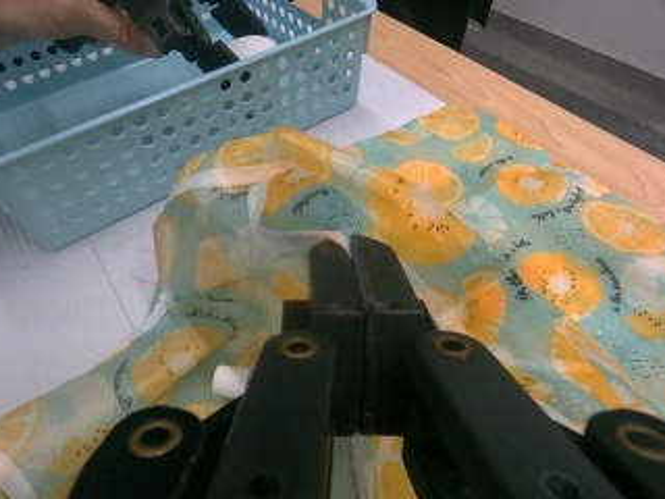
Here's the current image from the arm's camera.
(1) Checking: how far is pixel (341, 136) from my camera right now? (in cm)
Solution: 36.1 cm
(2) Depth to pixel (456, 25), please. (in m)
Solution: 1.358 m
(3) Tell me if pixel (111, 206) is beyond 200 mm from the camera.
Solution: yes
